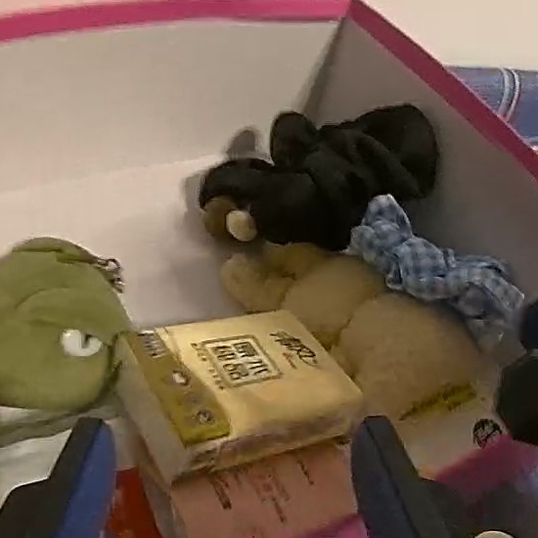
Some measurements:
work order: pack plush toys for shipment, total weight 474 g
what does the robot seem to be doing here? it looks like it's picking up or placing a wrapped pack in a box with soft toys.
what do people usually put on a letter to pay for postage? a stamp
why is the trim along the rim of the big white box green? it isn't green, it's pink
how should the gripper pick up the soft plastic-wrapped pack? gently by its sides, without crushing it
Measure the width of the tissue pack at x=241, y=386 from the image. Looks like 53 millimetres.
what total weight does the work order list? 474 g
